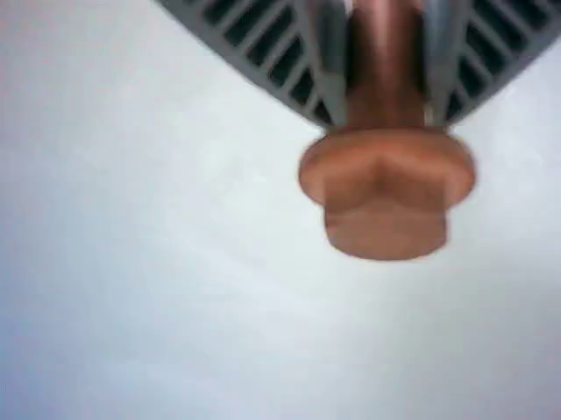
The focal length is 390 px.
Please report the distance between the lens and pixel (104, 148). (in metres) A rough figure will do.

0.14 metres, roughly.

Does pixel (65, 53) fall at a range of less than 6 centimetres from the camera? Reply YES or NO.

NO

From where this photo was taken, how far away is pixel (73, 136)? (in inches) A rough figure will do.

About 6 inches.

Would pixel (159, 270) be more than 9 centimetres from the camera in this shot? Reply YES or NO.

YES

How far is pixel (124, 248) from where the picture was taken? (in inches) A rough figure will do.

I'd say 6 inches.

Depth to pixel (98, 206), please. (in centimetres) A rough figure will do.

That's 15 centimetres.

